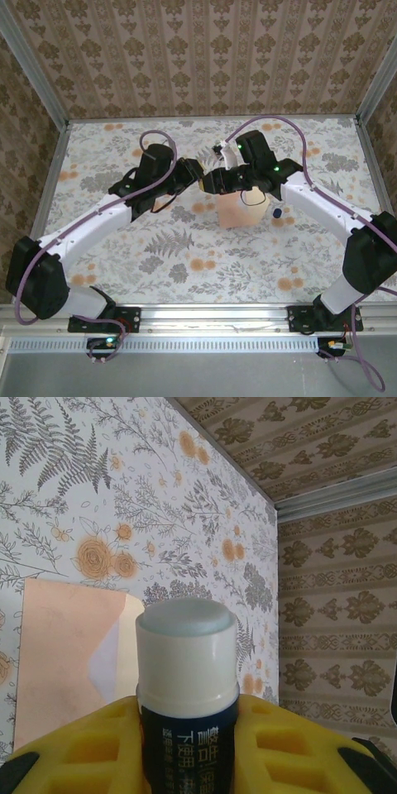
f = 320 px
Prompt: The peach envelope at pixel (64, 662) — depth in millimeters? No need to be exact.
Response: It's 289 mm away.

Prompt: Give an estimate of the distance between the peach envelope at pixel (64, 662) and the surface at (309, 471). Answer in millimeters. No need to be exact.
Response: About 628 mm, straight-line.

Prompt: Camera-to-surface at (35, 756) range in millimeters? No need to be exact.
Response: 61 mm, roughly.

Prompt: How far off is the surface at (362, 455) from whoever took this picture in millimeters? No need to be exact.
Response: Somewhere near 638 mm.

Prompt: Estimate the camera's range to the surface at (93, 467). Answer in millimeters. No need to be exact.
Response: It's roughly 341 mm from the lens.

